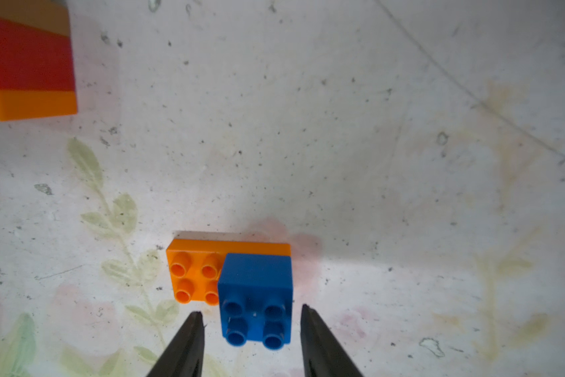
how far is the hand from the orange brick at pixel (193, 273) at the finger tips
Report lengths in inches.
1.5 inches
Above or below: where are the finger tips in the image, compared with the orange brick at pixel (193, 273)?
below
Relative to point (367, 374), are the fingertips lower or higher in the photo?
higher
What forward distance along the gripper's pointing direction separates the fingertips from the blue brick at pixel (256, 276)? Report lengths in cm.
0.9 centimeters
